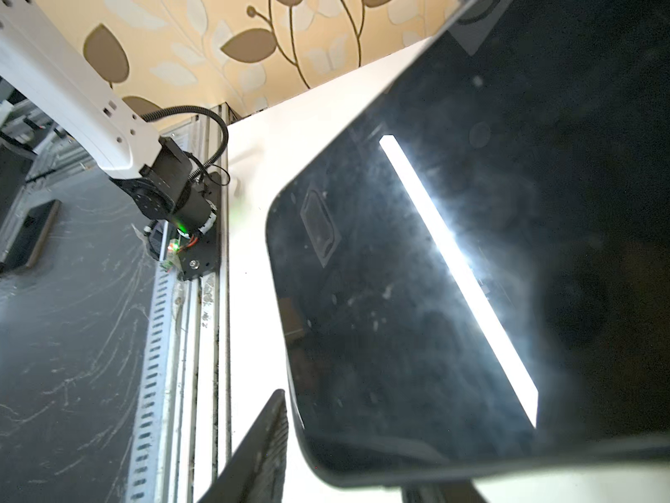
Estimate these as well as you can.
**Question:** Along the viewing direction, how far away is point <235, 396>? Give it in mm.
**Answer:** 350

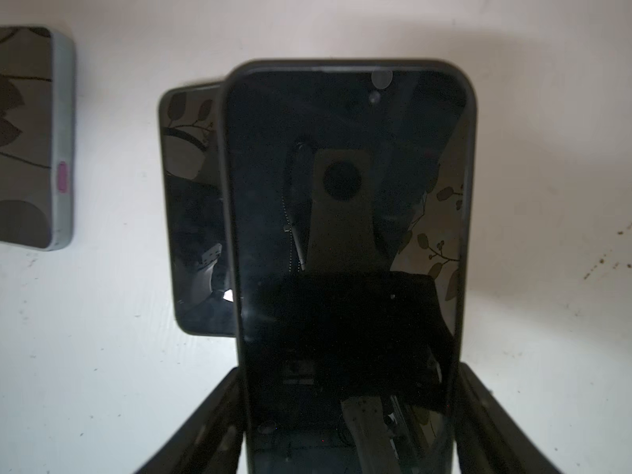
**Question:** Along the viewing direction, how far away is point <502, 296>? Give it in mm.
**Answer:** 139

